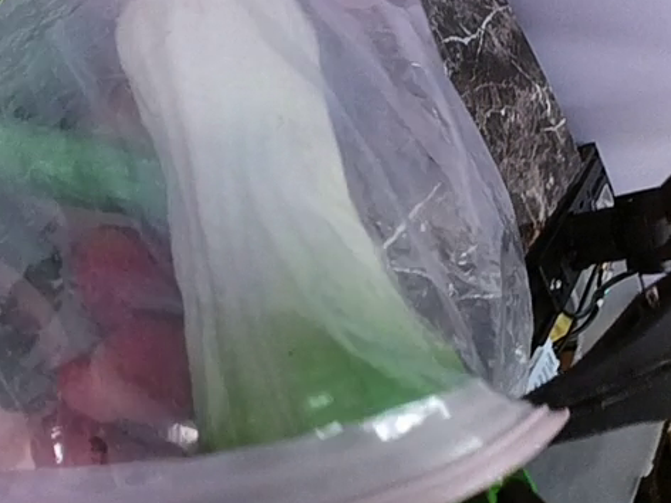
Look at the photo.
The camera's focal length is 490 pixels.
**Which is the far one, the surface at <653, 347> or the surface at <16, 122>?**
the surface at <16, 122>

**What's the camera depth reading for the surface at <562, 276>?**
approximately 0.487 metres

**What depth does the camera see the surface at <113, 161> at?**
approximately 0.159 metres

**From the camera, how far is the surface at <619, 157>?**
approximately 0.628 metres

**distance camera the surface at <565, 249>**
approximately 0.496 metres

